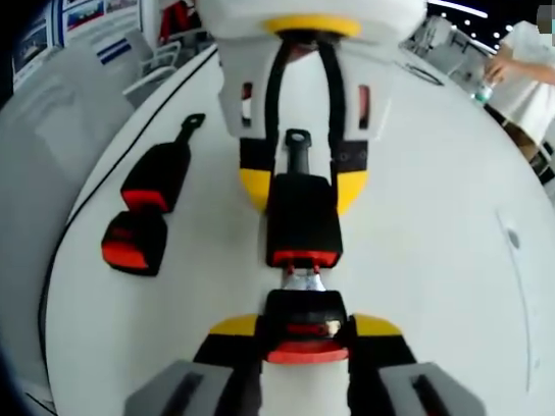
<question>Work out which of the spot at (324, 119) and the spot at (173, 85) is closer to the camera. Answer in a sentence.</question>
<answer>The spot at (324, 119) sits closer.</answer>
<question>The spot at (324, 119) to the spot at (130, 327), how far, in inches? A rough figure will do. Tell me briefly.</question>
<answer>Roughly 12 inches in a straight line.</answer>
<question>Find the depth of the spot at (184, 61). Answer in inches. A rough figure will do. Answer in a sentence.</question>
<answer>It's roughly 69 inches from the lens.</answer>
